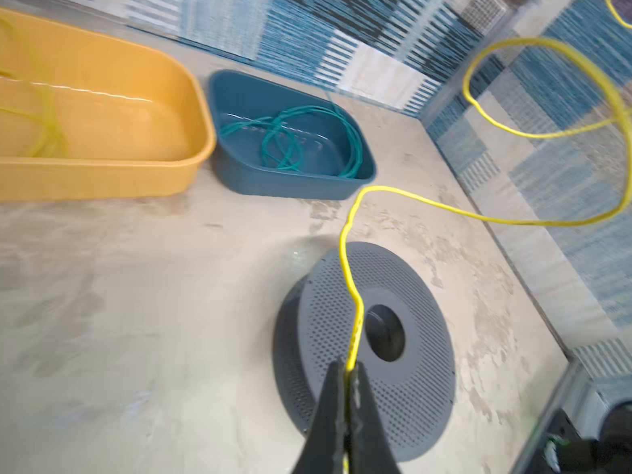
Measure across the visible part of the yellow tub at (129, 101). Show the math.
True size ≈ 16.6 cm
Edge pixels: (96, 33), (96, 197)
Size in the image = 197 - 33 = 164 px
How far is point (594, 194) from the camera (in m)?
0.598
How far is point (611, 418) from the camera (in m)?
0.354
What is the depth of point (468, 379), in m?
0.410
